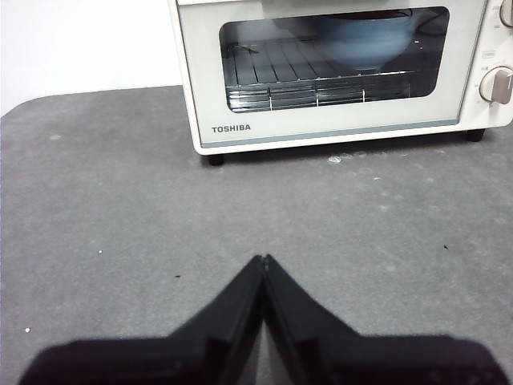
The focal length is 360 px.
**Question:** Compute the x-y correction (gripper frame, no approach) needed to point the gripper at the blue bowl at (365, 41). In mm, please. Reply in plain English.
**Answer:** The alignment correction needed for the blue bowl at (365, 41) in the tool frame is 99 millimeters right and 85 millimeters up.

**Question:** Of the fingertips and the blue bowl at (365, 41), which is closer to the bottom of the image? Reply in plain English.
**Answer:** The fingertips are closer to the bottom edge than the blue bowl at (365, 41).

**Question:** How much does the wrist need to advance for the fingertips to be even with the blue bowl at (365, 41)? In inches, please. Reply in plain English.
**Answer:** The gripper's remaining advance to be level with the blue bowl at (365, 41) is 11 inches.

